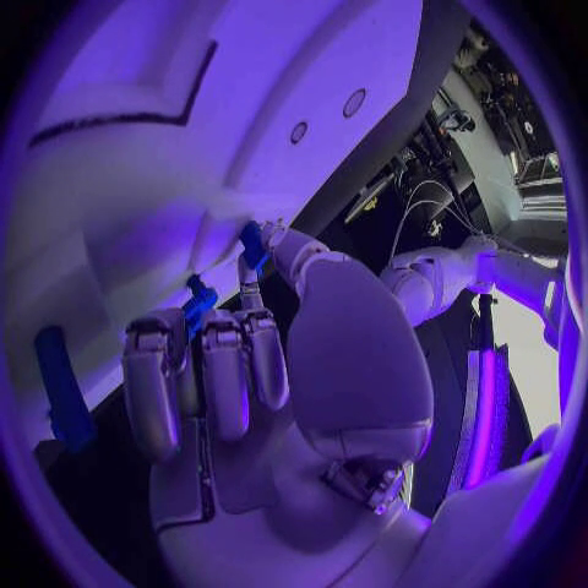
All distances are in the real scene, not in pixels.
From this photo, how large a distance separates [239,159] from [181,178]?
31mm

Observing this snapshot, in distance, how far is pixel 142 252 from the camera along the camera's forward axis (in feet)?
0.215

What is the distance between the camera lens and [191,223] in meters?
0.084

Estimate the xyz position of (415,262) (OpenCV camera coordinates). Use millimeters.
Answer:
(217, -43, 233)

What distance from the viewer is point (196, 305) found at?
16.6 centimetres

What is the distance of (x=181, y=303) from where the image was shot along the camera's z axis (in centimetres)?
15.3

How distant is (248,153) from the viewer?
2.84 inches

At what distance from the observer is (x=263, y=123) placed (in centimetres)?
6.2

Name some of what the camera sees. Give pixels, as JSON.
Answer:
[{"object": "blue bar", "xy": [61, 386]}]

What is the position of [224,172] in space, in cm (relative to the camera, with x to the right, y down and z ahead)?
(-3.4, -5.1, 7.3)

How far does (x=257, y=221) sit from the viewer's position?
0.144 m

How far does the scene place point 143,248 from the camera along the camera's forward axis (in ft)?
0.210
